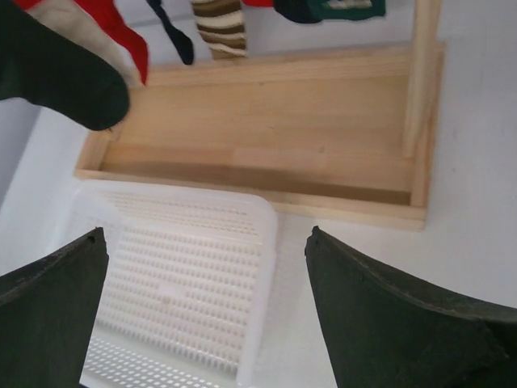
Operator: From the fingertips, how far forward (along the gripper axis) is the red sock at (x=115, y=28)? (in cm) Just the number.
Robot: 34.0
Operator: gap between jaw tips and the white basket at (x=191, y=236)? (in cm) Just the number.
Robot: 40.9
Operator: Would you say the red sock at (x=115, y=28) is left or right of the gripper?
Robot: left
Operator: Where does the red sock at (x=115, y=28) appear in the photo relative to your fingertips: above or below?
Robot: above
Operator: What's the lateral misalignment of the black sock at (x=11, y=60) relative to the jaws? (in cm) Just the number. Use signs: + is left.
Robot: +17.5
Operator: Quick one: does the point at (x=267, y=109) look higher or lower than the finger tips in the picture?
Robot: higher
